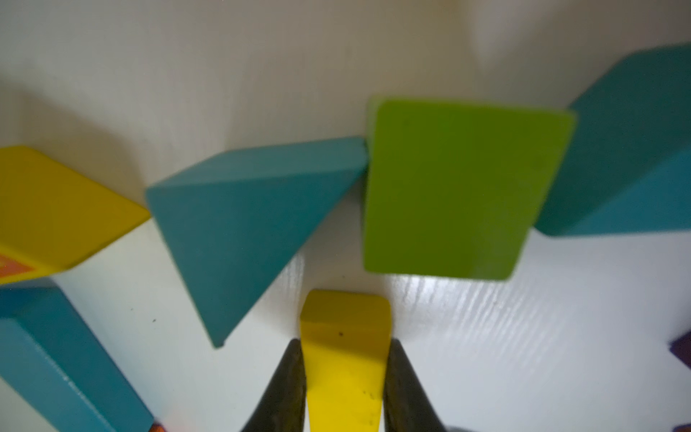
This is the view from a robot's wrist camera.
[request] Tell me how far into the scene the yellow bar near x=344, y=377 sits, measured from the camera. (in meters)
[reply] Roughly 0.084 m.
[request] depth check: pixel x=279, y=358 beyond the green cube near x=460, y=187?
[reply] Yes.
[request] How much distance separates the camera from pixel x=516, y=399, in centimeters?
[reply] Roughly 11.4 cm.
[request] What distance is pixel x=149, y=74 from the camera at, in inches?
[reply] It's 2.4 in away.
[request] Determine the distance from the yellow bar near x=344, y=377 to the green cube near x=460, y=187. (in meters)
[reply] 0.075 m or so.
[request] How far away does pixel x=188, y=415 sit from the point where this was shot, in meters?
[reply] Maybe 0.130 m.
